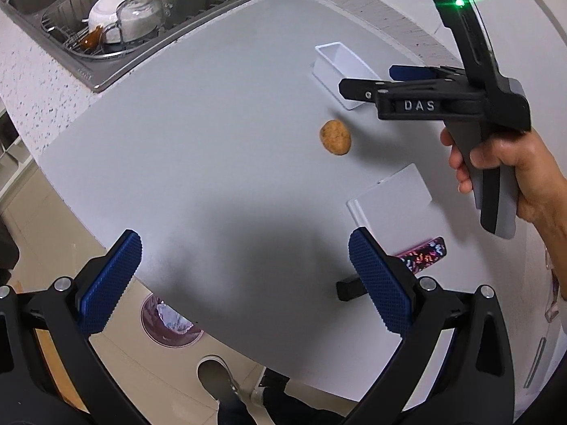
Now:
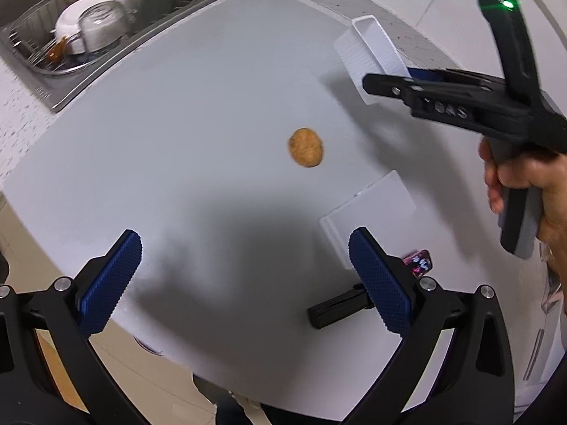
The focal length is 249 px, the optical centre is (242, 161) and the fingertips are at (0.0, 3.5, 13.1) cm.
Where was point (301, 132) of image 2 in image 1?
[331, 124]
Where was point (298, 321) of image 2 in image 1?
[326, 295]
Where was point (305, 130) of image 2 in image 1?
[335, 121]
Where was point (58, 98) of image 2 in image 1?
[100, 80]
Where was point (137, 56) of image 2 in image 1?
[178, 47]
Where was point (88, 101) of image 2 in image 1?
[131, 84]
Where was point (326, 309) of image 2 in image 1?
[352, 282]
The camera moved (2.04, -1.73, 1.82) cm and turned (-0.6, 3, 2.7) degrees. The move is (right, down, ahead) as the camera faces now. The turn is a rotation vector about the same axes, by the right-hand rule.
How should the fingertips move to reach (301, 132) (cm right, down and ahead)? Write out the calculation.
Match in image 1: (331, 124)
Lens distortion: too large to triangulate
Depth ~ 21.5 cm
Right of the camera = (x - centre x) * depth / focal length = (301 - 242) * 21.5 / 249 = 5.1 cm
Down from the camera = (y - centre y) * depth / focal length = (132 - 161) * 21.5 / 249 = -2.5 cm
Offset = (right, down, depth) - fingertips = (5.1, -2.5, 21.5) - (0.0, 3.5, 13.1) = (5.1, -6.0, 8.4) cm
Between the fingers? no
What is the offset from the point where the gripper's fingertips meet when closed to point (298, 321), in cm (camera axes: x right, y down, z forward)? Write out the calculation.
Match in image 1: (326, 295)
Lens distortion: too large to triangulate
Depth ~ 15.0 cm
Right of the camera ~ 4.0 cm
Down from the camera ~ 11.6 cm
Offset = (right, down, depth) - fingertips = (4.0, 11.6, 15.0) - (0.0, 3.5, 13.1) = (4.0, 8.1, 1.9) cm
Between the fingers? no
